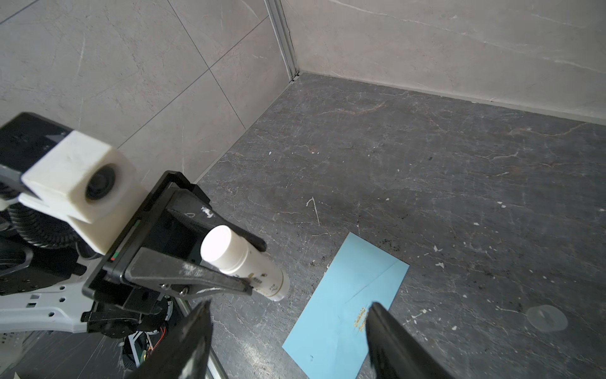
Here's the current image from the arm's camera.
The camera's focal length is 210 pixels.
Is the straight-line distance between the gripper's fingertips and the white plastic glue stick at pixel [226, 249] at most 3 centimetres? no
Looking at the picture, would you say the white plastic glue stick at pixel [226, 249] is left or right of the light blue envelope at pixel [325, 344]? left
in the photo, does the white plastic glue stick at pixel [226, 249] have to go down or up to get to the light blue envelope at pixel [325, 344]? down
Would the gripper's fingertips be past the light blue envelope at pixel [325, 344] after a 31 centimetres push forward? yes
